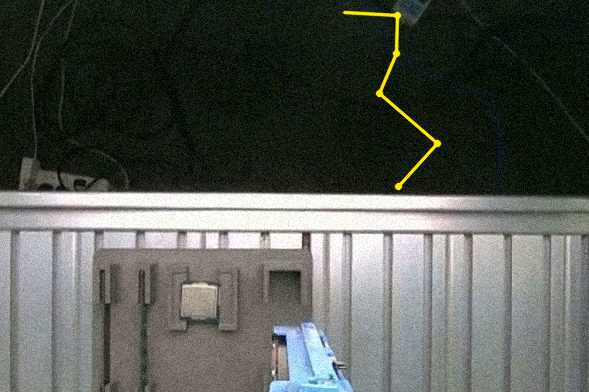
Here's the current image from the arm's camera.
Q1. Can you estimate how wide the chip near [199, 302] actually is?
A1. 34 mm

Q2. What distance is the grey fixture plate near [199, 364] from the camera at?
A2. 470 mm

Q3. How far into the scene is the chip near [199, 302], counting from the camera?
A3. 459 mm

